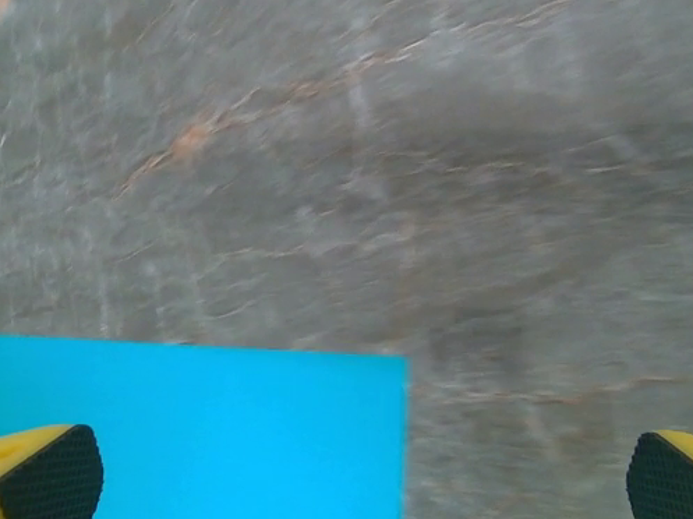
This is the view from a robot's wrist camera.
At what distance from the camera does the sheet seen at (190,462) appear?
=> 7.0 inches
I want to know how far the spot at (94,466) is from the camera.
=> 3.8 inches
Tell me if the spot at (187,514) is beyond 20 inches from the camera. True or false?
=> false
